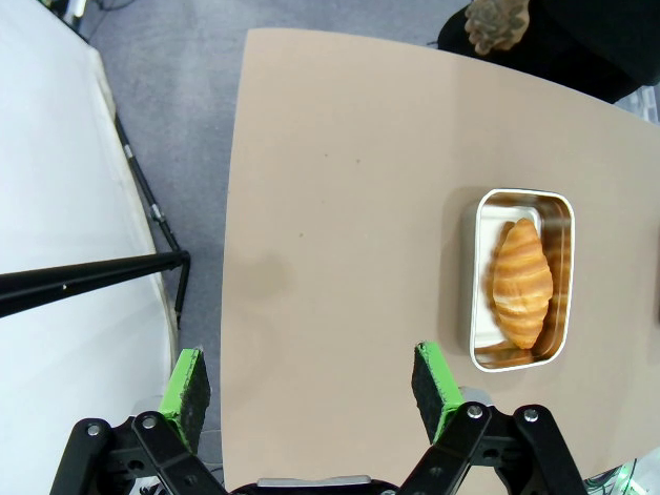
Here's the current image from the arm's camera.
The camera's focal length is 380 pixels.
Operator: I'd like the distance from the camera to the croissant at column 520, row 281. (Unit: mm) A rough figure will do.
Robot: 367 mm.
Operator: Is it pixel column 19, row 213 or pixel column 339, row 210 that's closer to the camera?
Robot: Pixel column 339, row 210.
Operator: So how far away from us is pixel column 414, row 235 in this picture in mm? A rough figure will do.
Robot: 400 mm.
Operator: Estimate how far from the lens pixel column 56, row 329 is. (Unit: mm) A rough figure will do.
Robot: 590 mm.
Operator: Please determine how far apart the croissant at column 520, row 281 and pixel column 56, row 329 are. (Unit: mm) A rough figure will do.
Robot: 770 mm.
